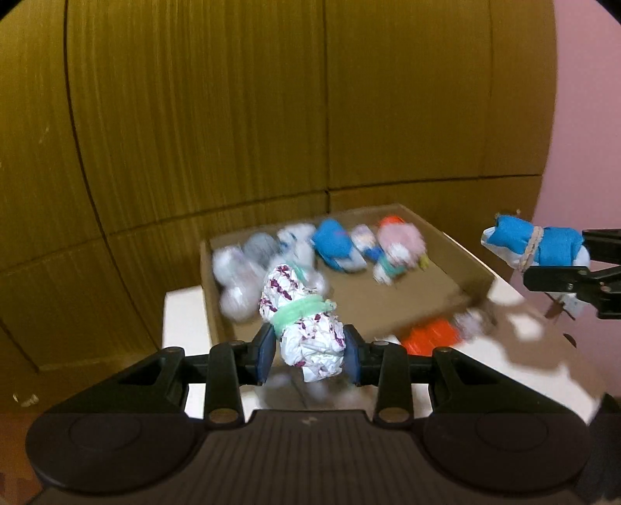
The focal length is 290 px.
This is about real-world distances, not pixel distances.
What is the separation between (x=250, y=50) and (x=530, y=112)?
1.883 feet

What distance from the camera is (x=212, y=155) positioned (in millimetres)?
322

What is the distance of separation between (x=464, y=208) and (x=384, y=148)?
0.220 m

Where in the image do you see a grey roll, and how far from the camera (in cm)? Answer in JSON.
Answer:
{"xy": [472, 323], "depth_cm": 24.8}

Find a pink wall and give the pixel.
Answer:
[582, 136]

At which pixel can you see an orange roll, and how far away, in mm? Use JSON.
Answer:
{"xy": [431, 336], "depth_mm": 234}

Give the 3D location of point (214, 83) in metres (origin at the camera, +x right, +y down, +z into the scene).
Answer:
(-0.119, -0.215, 0.275)

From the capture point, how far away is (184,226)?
354 mm

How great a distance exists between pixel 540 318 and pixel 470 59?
16.26 inches

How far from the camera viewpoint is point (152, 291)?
1.255 ft

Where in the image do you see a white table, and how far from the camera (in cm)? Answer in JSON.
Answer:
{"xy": [183, 315], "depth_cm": 30.8}

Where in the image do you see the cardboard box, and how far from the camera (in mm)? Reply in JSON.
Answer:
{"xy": [458, 252], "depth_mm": 326}

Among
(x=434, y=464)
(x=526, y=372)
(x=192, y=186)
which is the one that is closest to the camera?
(x=434, y=464)

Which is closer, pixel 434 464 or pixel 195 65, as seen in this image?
pixel 434 464

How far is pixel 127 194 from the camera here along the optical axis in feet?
0.992

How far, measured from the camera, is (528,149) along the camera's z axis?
1.581ft

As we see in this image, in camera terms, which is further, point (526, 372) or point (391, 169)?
point (391, 169)

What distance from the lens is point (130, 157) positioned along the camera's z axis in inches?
11.10

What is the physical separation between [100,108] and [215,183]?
19.1 centimetres

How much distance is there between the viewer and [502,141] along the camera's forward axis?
44.1 cm

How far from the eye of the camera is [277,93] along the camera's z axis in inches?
12.10

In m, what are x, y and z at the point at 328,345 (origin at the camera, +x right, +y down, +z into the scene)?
(0.006, 0.035, 0.123)
